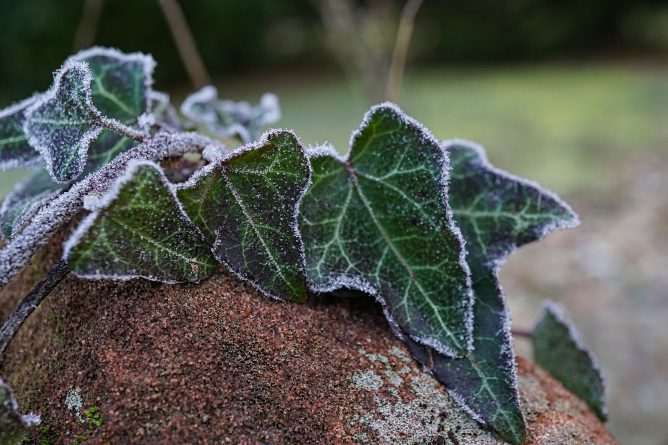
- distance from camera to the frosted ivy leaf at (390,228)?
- 171 millimetres
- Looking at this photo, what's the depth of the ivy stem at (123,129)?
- 167 millimetres
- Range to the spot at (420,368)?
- 169 millimetres
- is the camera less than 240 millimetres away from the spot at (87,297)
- yes
